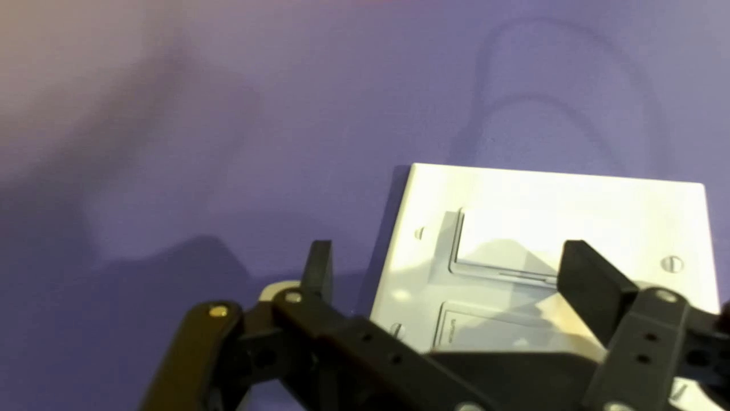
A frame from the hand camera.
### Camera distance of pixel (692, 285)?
15.1 cm

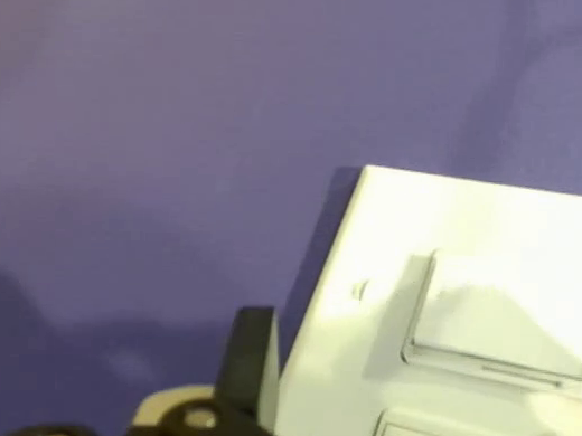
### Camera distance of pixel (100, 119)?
27.1 cm

